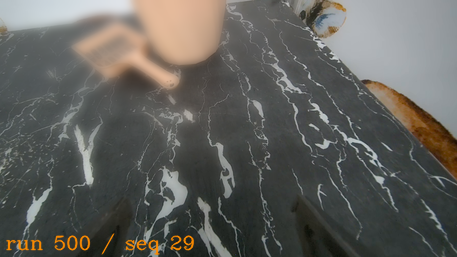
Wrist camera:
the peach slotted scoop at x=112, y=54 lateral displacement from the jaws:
0.165 meters left
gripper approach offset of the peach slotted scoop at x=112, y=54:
0.221 meters
